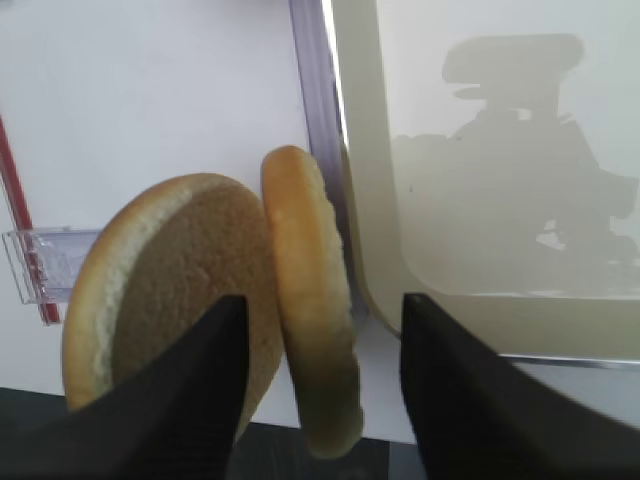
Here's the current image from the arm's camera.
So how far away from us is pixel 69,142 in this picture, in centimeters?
23 centimeters
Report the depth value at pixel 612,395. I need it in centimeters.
17 centimeters
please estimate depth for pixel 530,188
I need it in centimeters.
16 centimeters
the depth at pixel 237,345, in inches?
4 inches
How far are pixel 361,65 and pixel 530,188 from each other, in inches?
3 inches
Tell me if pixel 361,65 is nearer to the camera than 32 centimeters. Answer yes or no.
Yes
